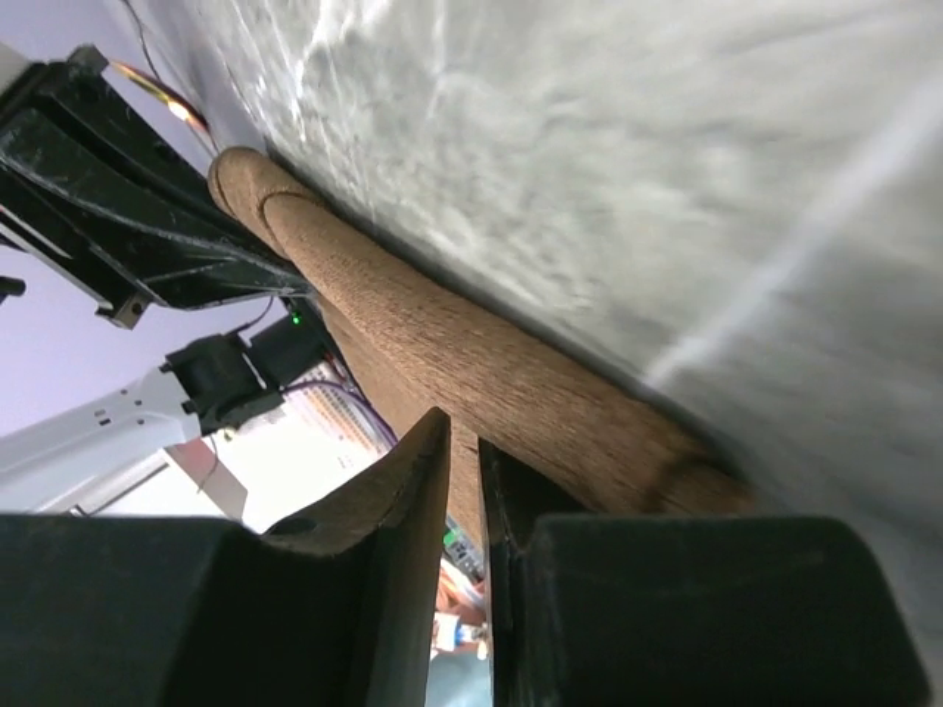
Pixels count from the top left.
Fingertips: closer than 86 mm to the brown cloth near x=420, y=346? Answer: Yep
